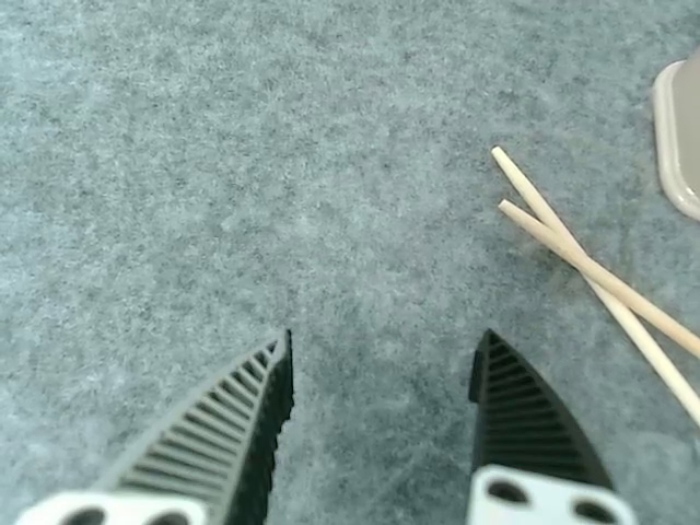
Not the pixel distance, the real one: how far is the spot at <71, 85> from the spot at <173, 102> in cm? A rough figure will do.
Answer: 4 cm
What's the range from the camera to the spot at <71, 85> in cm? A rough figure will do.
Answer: 17 cm
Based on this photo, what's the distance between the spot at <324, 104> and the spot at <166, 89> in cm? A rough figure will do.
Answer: 5 cm
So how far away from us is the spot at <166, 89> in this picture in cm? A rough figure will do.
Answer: 17 cm
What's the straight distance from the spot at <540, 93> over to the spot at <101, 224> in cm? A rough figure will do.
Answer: 16 cm
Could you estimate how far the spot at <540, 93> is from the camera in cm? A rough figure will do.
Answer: 17 cm
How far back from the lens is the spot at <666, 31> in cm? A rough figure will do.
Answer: 18 cm
